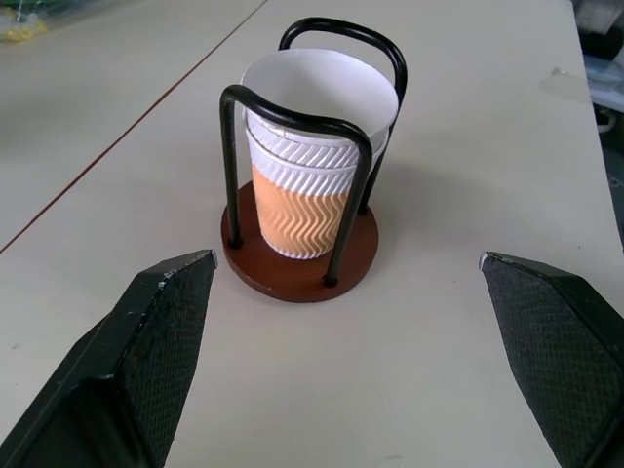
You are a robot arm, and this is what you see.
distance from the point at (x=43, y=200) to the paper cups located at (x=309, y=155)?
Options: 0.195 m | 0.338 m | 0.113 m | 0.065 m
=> 0.195 m
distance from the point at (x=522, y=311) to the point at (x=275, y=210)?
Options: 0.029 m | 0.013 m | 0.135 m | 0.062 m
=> 0.135 m
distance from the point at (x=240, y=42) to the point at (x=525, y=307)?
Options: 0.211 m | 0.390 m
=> 0.390 m
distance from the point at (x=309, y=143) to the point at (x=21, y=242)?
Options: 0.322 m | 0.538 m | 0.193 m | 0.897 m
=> 0.193 m
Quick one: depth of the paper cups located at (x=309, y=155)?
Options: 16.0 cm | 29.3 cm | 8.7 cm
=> 16.0 cm
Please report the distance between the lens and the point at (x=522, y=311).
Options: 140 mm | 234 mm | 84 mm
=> 84 mm
